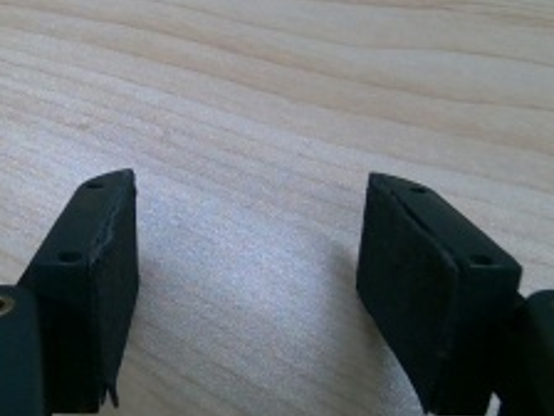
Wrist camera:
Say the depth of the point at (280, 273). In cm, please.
11.0 cm.
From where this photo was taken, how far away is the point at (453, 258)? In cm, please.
7.2 cm.
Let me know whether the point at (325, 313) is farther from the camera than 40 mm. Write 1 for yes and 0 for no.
1
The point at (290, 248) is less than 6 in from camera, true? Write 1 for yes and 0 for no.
1
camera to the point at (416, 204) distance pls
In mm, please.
84 mm.
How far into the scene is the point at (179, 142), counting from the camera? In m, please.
0.122 m.
